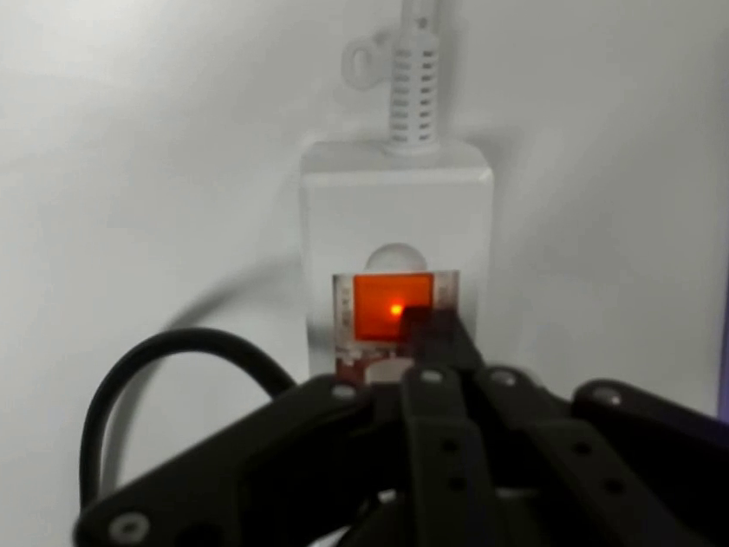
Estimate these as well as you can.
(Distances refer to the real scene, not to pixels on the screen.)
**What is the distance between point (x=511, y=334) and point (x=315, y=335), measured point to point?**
about 0.074 m

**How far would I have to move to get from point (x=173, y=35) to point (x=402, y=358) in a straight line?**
about 0.110 m

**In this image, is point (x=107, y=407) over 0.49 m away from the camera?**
no

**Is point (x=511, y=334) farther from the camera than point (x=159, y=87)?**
yes

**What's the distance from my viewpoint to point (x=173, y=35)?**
about 0.176 m

